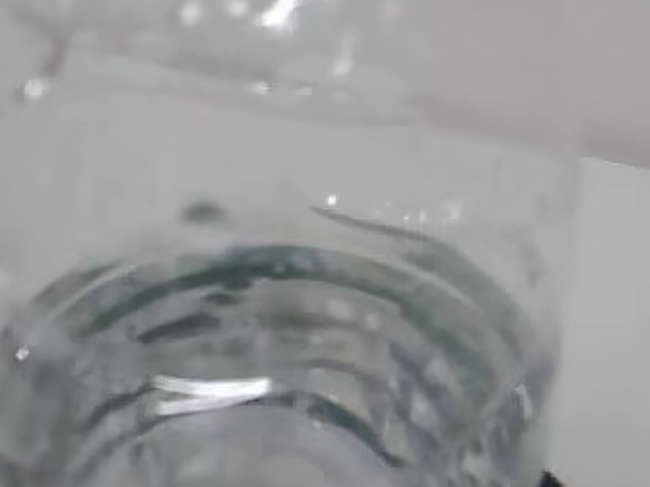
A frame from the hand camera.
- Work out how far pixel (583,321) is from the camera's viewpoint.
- 10.8 inches
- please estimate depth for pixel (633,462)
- 8.7 inches
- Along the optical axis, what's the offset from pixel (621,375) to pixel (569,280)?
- 1.7 inches
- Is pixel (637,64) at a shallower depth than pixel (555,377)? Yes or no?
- No
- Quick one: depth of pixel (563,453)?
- 8.8 inches
